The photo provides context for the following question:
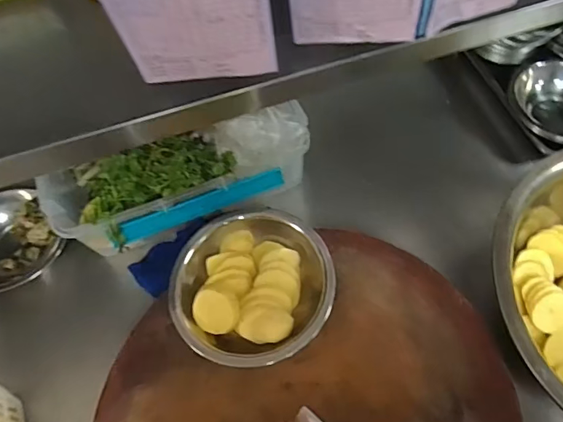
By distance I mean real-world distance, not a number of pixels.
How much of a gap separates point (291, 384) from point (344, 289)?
13.1 cm

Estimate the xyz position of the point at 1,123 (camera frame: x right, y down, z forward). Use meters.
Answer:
(-0.388, -0.124, 0.713)

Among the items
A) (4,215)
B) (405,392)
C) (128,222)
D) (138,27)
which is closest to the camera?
(138,27)

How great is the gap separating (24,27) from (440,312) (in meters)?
0.631

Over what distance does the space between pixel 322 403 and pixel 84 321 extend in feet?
1.391

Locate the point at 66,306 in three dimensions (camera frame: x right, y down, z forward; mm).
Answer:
(-331, 149, 783)

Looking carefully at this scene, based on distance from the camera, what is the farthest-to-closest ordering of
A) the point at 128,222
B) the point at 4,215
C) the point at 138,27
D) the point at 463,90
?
the point at 463,90, the point at 4,215, the point at 128,222, the point at 138,27

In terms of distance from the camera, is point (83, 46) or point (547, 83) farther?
point (547, 83)

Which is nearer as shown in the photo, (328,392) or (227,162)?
(328,392)

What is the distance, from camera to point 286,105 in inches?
28.15

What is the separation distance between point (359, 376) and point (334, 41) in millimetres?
389

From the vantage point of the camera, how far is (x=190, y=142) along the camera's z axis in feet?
2.225

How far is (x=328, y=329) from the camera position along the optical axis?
0.577 meters

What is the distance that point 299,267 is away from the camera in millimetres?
610

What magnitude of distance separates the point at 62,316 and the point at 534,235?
0.740m

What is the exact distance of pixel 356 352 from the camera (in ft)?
1.856

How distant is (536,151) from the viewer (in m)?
0.749

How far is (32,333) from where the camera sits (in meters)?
0.755

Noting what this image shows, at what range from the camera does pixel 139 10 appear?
401mm

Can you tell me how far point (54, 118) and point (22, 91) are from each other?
5.0cm

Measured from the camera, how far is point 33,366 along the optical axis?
732 millimetres

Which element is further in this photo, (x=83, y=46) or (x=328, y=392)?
(x=83, y=46)

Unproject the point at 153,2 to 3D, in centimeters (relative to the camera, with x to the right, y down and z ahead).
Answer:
(-10.2, -17.0, 39.5)
